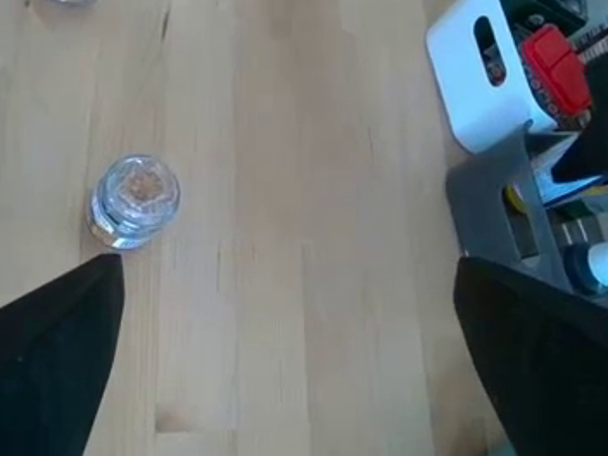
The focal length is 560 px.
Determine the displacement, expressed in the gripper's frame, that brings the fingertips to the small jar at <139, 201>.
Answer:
left by 6.1 centimetres; down by 4.7 centimetres; forward by 15.7 centimetres
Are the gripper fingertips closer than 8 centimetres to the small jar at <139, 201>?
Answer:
no
